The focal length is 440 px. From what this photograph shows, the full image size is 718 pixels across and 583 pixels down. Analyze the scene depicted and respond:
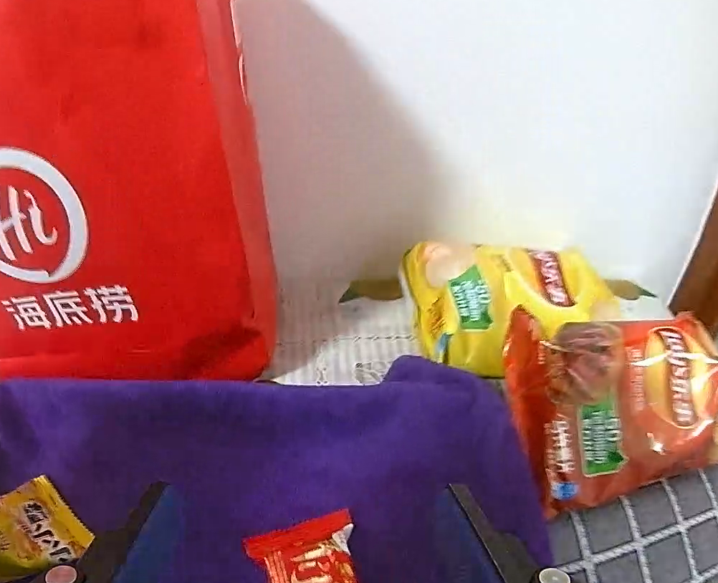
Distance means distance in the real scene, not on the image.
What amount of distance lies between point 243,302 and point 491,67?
0.239 m

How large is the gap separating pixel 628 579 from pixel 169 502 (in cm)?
24.8

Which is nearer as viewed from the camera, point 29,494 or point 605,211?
point 29,494

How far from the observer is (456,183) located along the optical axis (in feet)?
1.116

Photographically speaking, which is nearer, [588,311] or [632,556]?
[632,556]

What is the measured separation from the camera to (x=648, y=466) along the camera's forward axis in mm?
209

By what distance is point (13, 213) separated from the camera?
16.6 centimetres

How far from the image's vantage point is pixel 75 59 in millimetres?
132

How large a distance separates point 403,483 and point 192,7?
246 mm

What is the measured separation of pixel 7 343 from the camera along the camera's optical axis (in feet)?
0.743

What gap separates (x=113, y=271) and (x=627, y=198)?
421mm

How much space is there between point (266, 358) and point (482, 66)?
255 millimetres

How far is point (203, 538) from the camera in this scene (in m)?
0.197

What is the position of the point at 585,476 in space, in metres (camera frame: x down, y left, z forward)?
(0.094, -0.128, 0.205)

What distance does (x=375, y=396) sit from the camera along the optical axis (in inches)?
9.50

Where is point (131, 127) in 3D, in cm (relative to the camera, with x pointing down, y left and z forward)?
(-7.3, 9.0, 15.7)

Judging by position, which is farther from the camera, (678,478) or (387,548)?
(678,478)

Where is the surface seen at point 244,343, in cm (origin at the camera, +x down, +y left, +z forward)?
(3.0, 6.8, 25.5)

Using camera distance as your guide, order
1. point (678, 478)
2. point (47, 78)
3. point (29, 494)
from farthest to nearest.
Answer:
1. point (678, 478)
2. point (29, 494)
3. point (47, 78)

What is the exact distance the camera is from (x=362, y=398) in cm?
24.1

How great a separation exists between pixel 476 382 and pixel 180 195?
179 mm

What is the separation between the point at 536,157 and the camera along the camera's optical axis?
0.331m

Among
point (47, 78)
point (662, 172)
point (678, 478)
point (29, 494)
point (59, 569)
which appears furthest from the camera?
point (662, 172)
